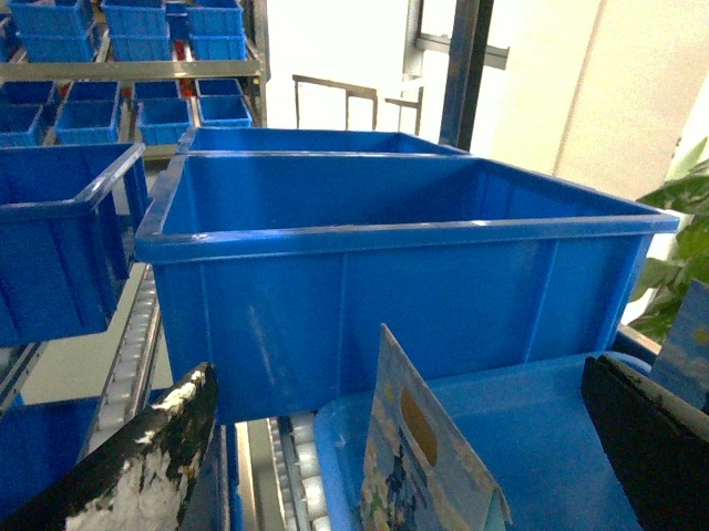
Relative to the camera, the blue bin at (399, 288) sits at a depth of 36 cm.
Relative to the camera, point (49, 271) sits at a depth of 49 cm.
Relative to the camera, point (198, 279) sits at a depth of 30 cm.
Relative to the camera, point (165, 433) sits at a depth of 8 cm.
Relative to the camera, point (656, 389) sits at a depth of 8 cm.
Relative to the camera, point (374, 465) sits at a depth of 28 cm.
